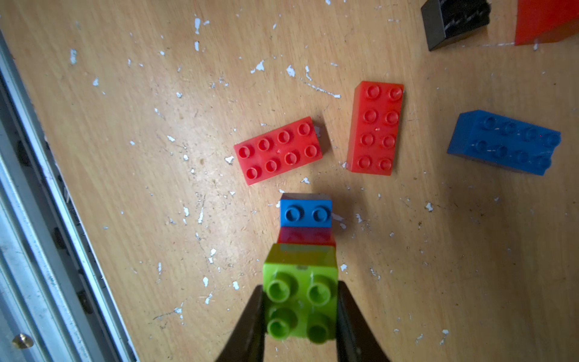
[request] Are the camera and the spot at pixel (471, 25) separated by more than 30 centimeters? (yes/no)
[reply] No.
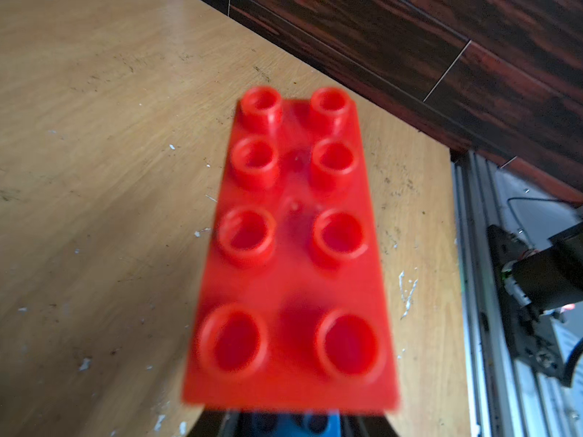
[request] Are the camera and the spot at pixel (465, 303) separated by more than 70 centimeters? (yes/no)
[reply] No.
